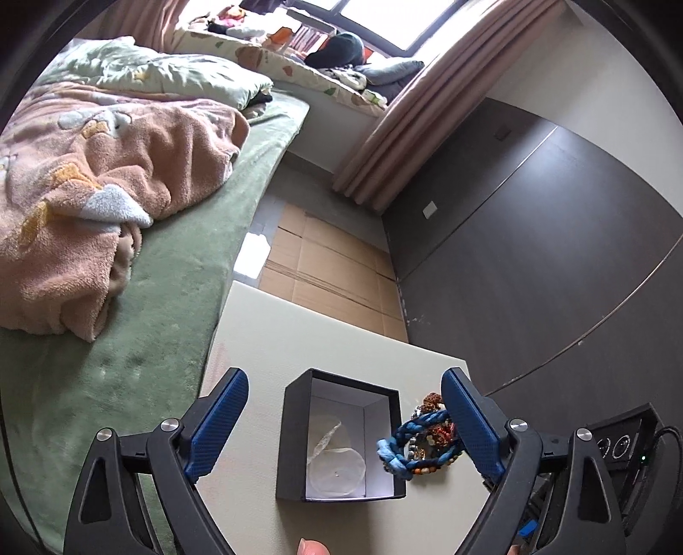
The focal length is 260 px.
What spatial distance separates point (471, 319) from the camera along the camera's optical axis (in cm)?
90.0

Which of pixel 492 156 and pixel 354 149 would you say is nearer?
pixel 492 156

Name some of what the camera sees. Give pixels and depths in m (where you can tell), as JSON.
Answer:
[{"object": "white table", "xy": [265, 333], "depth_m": 0.281}, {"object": "bracelet", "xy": [410, 444]}, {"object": "clear plastic bag", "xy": [337, 461]}, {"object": "dark wardrobe wall", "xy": [534, 256], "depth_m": 0.724}, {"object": "green sheet", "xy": [141, 342], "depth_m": 0.190}, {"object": "pink blanket", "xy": [86, 188]}]

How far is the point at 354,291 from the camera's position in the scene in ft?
3.821

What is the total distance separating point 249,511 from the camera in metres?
0.157

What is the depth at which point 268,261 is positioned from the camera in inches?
38.87

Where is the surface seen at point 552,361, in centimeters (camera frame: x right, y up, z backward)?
(60.2, -18.6, -56.5)

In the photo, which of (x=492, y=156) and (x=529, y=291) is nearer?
(x=529, y=291)

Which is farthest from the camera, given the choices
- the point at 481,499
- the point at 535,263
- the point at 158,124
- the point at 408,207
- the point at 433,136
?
the point at 408,207

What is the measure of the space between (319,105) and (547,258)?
4.698 feet

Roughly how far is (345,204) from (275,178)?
0.498 m

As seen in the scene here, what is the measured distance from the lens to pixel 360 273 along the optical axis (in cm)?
128.2

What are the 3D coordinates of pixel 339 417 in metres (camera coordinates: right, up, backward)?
(-0.005, -0.132, -0.267)

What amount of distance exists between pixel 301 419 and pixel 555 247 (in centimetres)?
90.7

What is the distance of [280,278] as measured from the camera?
3.185ft

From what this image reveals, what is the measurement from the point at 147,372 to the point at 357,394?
20.9 cm

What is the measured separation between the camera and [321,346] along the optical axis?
1.039 feet

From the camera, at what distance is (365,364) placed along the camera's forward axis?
0.339m
